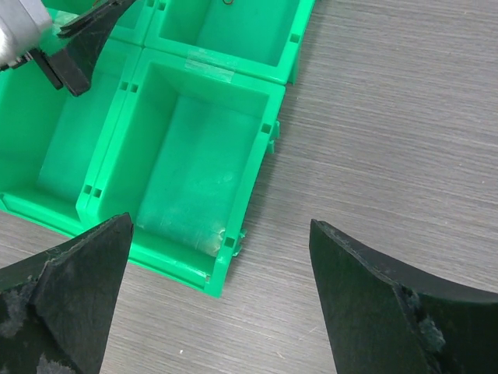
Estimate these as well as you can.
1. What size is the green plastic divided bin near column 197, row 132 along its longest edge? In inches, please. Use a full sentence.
The overall length of the green plastic divided bin near column 197, row 132 works out to 7.1 inches.
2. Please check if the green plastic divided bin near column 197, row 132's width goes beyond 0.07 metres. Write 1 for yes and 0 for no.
1
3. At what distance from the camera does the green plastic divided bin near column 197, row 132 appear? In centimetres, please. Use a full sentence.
The green plastic divided bin near column 197, row 132 appears at a camera distance of 34.3 centimetres.
